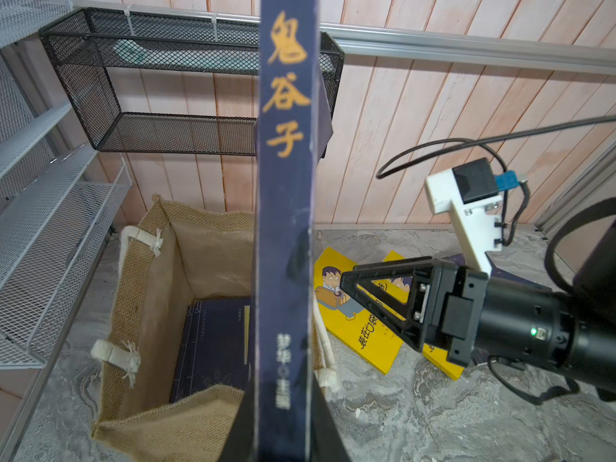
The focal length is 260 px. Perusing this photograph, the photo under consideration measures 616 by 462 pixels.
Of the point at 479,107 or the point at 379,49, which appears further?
the point at 479,107

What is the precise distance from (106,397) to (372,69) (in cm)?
55.6

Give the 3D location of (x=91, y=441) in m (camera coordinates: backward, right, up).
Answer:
(-0.323, -0.300, -0.274)

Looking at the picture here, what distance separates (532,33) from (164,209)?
2.128 feet

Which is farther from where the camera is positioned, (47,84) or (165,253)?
(47,84)

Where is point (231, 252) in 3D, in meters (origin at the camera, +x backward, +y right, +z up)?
(-0.383, -0.118, -0.031)

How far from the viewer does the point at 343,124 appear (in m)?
0.525

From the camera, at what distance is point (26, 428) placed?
31.7cm

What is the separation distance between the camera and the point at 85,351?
39.2 cm

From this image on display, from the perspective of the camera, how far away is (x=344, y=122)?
20.61 inches

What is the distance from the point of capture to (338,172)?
23.51 inches

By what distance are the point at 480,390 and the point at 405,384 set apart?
0.414ft

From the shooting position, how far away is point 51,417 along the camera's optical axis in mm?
330

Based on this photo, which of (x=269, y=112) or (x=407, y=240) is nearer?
(x=269, y=112)

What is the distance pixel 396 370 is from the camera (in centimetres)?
45.6

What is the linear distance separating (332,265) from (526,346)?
1.195ft

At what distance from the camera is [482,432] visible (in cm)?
41.9

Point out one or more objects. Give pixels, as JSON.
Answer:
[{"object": "navy book", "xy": [285, 240]}]
